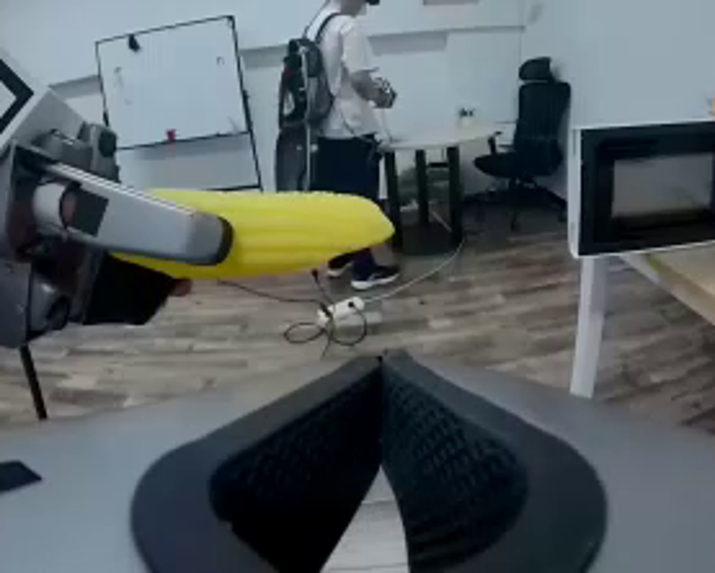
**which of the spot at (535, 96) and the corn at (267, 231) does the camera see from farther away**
the spot at (535, 96)

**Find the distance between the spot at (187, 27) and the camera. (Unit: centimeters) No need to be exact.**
The camera is 233 centimeters from the spot at (187, 27).

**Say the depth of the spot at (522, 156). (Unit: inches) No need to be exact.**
The depth is 99 inches.

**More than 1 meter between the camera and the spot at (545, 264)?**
Yes.

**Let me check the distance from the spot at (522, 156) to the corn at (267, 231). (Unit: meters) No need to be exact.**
My estimate is 2.74 meters.

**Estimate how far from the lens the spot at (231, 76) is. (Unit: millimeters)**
Looks like 2509 millimeters.

